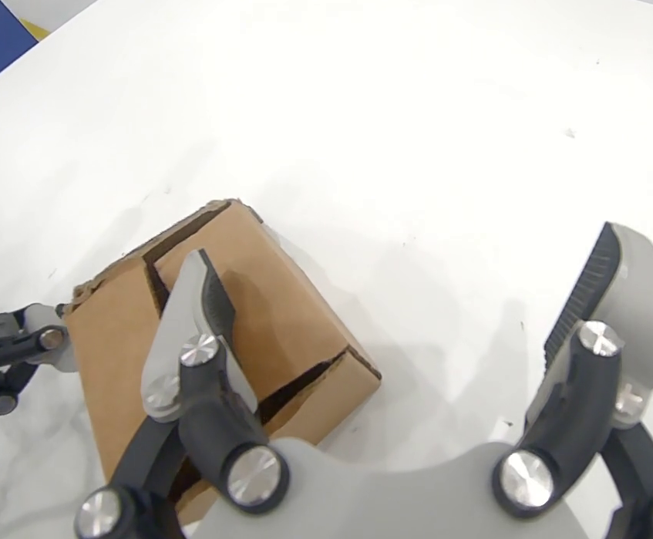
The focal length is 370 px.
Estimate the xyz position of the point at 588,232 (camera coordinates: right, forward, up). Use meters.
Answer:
(0.153, 0.193, 0.020)

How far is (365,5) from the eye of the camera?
321mm

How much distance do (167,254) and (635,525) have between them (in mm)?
165

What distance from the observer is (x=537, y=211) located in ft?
0.67

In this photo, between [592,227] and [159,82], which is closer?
[592,227]

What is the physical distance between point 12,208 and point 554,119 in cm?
40.4

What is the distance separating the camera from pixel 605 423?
0.06 m

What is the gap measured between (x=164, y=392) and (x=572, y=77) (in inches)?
12.43

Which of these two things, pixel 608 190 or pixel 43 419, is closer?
pixel 608 190

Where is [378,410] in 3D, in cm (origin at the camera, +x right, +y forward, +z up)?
(2.8, 18.5, -6.8)

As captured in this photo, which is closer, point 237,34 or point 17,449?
point 17,449

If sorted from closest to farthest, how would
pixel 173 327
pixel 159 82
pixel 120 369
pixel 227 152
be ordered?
pixel 173 327 → pixel 120 369 → pixel 227 152 → pixel 159 82

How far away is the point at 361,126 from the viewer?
10.26 inches

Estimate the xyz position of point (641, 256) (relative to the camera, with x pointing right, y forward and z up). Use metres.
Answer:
(0.072, 0.074, 0.002)

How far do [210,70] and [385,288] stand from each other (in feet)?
0.83

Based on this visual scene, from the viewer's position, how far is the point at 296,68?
301 millimetres

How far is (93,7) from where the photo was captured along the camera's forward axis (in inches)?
16.40

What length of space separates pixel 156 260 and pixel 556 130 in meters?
0.25

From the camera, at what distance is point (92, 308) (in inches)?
6.27

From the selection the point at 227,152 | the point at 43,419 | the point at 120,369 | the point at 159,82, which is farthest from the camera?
the point at 159,82

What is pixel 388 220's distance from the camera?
8.85 inches

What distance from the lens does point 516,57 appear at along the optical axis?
0.848 ft

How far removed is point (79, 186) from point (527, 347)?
1.062ft
